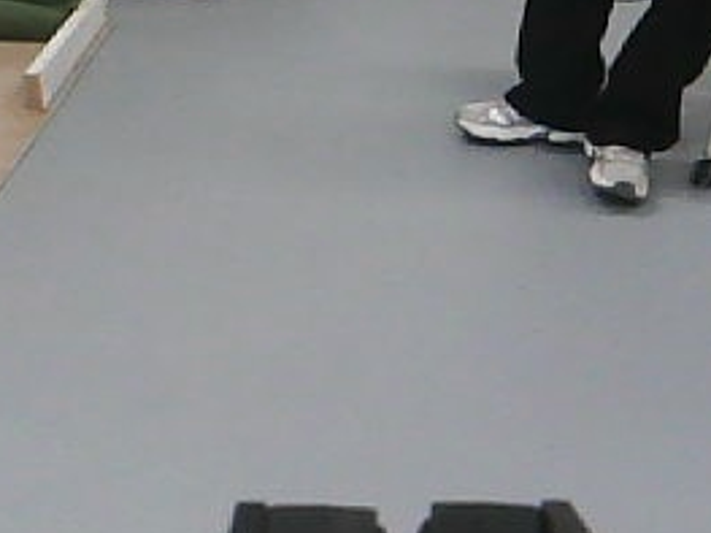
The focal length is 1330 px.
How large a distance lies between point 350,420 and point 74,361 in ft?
1.361

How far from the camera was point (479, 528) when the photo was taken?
0.448ft

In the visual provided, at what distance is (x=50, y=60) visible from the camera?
9.227 feet

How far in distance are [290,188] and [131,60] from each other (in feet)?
2.620

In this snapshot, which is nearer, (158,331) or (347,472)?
(347,472)

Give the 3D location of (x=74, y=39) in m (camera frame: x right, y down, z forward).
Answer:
(-0.625, -0.506, 3.008)

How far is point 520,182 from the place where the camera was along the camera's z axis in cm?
249.1

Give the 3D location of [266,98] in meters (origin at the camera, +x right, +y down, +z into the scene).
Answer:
(-0.190, -0.358, 2.866)

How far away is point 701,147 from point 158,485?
1462 millimetres

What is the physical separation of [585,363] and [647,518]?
1.165ft

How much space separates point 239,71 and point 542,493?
166.8 cm

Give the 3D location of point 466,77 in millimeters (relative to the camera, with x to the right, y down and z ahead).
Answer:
(250, -428, 3013)

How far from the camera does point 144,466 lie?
1680 mm

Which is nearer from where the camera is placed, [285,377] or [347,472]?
[347,472]

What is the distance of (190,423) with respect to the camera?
1.766 meters

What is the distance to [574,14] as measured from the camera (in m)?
2.563

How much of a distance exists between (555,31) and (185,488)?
1.331 m

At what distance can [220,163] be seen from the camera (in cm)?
254.8

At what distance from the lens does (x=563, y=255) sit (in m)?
2.220

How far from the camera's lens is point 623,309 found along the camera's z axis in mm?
2054
